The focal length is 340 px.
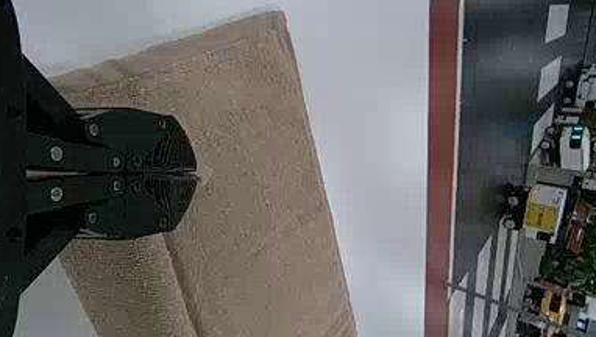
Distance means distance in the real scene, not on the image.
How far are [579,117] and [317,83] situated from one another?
9224mm

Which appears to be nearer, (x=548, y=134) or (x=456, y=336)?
(x=456, y=336)

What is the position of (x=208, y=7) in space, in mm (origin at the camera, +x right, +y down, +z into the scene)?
(-69, -125, 265)

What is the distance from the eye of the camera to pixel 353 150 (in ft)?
1.35

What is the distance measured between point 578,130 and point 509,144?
256.0 centimetres

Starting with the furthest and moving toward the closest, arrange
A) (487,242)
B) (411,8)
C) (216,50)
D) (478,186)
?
1. (487,242)
2. (478,186)
3. (411,8)
4. (216,50)

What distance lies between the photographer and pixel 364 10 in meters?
0.38

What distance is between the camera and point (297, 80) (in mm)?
329

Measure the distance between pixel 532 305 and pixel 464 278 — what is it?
14.562 ft

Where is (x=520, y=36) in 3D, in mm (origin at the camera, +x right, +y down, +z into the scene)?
(2747, -1630, 4067)

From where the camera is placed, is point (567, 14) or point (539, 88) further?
point (567, 14)

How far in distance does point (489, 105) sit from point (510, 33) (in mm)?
951

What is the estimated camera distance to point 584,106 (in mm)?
7312

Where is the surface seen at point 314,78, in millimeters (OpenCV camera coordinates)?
(17, -91, 344)

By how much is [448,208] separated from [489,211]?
1.58 m

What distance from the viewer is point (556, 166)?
19.588ft

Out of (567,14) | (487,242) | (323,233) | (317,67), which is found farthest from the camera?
(567,14)

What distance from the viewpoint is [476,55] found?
3.03 meters

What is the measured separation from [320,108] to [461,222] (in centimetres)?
359.8

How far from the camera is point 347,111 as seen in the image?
390 millimetres

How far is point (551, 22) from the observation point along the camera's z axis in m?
5.26

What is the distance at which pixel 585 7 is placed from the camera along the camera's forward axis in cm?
751.2

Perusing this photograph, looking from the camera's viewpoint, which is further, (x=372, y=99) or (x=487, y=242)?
(x=487, y=242)
